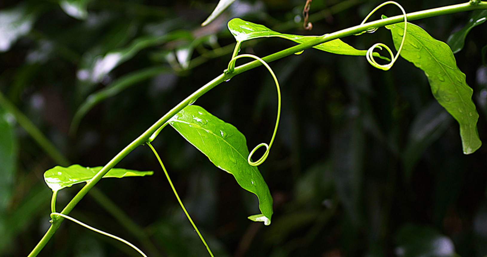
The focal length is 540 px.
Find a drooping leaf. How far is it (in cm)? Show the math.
Pixel: (264, 31)
Edge pixels: (228, 25), (377, 54)
Apparent size = √((377 − 228)² + (54 − 25)²) = 152 px
True size ≈ 7.9 cm
Depth = focal length × true size ÷ apparent size = 540 × 7.9 ÷ 152 = 28.1 cm
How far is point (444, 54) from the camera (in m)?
0.301
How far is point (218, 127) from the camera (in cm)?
29.9
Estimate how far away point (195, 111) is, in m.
0.298
